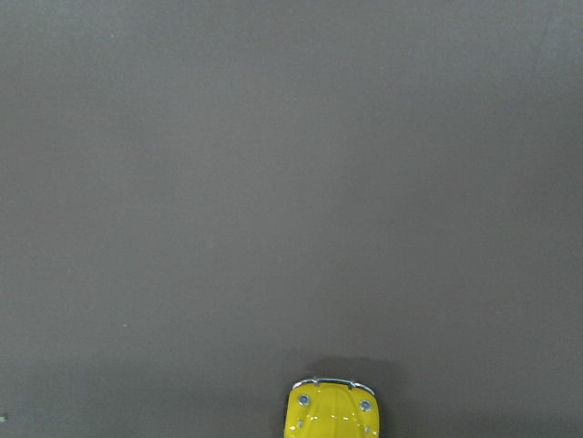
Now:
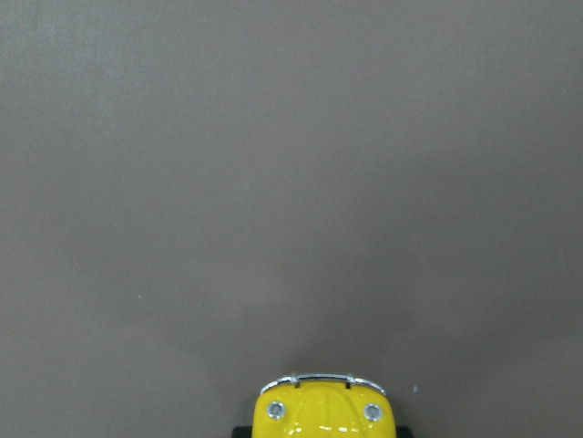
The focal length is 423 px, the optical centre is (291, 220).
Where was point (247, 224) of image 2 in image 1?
[210, 276]
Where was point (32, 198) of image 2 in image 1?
[40, 243]
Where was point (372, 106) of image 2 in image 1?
[315, 192]
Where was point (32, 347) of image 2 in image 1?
[43, 354]
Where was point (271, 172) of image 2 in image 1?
[231, 238]
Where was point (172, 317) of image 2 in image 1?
[150, 340]
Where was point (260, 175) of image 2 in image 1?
[222, 240]
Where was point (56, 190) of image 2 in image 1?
[59, 238]
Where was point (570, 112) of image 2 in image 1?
[470, 211]
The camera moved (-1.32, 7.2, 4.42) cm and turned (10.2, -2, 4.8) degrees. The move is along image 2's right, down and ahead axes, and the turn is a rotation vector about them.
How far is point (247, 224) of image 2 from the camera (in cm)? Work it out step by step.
Same point in image 1: (210, 276)
Lens distortion: small
With the camera's turn undone = (210, 276) rotated by (-10.2, 2, -4.8) degrees = (231, 361)
Shift in y = 361 - 224 = 137 px
Pixels from centre = 361 - 220 = 141 px
Depth = (focal length * move down - pixels from centre * move ahead) / shift = (423 * 7.2 - 141 * 4.42) / 137 = (3045.6 - 623.22) / 137 = 2422.38 / 137 = 17.7 cm
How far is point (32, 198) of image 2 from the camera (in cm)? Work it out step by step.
Same point in image 1: (40, 243)
Lens distortion: small
With the camera's turn undone = (40, 243) rotated by (-10.2, 2, -4.8) degrees = (58, 340)
Shift in y = 340 - 198 = 142 px
Pixels from centre = 340 - 220 = 120 px
Depth = (focal length * move down - pixels from centre * move ahead) / shift = (423 * 7.2 - 120 * 4.42) / 142 = (3045.6 - 530.4) / 142 = 2515.2 / 142 = 17.7 cm
